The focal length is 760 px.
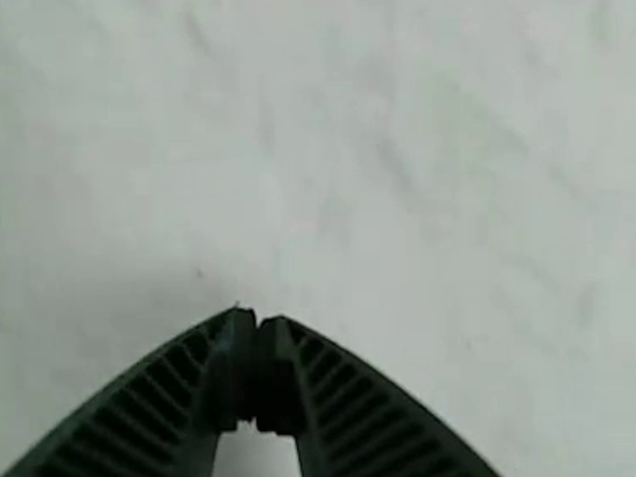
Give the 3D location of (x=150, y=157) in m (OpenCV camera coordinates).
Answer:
(-0.040, -0.019, 0.181)

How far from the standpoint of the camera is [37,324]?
0.179 meters

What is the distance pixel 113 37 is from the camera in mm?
185

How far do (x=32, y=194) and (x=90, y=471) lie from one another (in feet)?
0.344

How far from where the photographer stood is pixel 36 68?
186 millimetres

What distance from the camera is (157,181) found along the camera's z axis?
180 mm

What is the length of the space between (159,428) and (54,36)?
4.71 inches

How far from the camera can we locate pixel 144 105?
182 mm

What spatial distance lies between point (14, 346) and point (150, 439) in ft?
0.303

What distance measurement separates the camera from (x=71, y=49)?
186 millimetres

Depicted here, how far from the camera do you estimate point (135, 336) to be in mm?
176

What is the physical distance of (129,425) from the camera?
10.3cm

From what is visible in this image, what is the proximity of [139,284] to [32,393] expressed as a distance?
35 millimetres

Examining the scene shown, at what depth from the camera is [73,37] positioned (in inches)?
7.32

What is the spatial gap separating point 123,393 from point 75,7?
116mm

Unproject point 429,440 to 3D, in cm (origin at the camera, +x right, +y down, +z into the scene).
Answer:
(1.4, 2.6, 10.0)

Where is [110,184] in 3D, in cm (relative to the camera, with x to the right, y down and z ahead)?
(-5.0, -1.3, 18.1)
